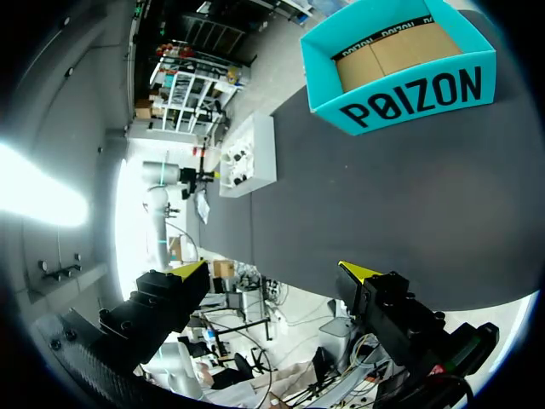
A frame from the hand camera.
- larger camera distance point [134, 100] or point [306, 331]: Point [134, 100]
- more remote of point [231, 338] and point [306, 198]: Point [231, 338]
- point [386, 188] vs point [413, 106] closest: Point [413, 106]
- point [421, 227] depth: 26.8 cm
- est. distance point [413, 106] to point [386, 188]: 18.8 cm
